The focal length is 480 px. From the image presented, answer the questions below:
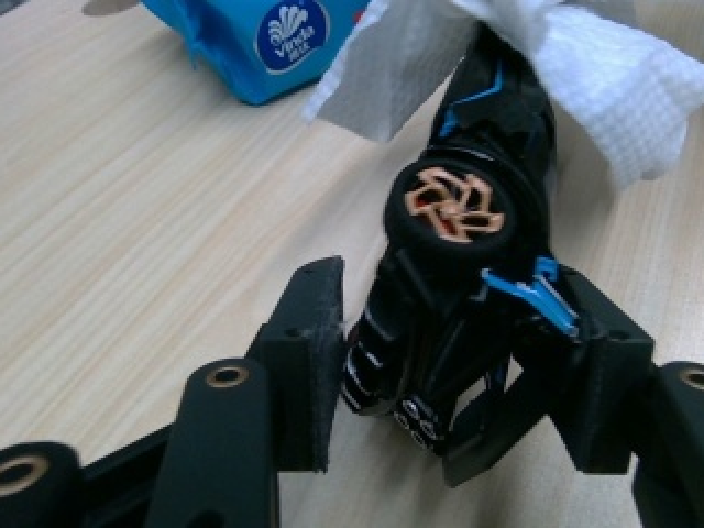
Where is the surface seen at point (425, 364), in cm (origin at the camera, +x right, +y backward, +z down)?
(1.3, -8.0, 1.7)

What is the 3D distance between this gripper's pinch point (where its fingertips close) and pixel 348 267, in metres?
0.06

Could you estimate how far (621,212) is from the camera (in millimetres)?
157

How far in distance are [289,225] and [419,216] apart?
0.366 ft

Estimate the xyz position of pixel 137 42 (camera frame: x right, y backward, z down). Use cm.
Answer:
(-13.2, -30.7, -13.7)

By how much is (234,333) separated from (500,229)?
0.11 meters

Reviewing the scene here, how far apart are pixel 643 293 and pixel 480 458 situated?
0.289 ft

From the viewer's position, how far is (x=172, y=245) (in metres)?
0.19

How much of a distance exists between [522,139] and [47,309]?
0.17 metres

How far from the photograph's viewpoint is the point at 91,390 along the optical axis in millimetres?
153

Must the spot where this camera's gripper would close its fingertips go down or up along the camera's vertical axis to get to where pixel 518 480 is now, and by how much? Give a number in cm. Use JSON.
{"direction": "down", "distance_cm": 4.5}

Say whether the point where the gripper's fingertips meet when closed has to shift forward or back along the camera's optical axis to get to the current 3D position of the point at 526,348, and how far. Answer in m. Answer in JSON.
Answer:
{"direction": "back", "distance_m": 0.035}

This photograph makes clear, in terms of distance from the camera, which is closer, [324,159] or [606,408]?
[606,408]

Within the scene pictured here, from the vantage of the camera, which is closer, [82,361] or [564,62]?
[564,62]

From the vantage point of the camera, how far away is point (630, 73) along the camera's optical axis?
0.11 meters

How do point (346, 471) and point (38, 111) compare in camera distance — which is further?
point (38, 111)

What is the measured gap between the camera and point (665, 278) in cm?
13.8

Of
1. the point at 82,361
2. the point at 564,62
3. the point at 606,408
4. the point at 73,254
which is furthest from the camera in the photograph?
the point at 73,254

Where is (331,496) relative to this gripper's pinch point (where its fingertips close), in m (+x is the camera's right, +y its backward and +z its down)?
(-0.024, -0.008, 0.050)

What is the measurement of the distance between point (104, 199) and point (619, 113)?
0.20m

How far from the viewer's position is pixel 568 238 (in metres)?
0.15

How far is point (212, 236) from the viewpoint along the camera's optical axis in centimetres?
18.6

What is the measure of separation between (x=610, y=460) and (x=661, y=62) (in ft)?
0.31

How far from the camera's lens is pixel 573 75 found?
0.11 meters

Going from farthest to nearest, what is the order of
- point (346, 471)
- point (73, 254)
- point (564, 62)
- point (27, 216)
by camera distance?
point (27, 216), point (73, 254), point (346, 471), point (564, 62)

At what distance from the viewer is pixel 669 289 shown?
5.35 inches

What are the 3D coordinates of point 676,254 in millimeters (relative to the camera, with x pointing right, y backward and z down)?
(103, -143, -3)
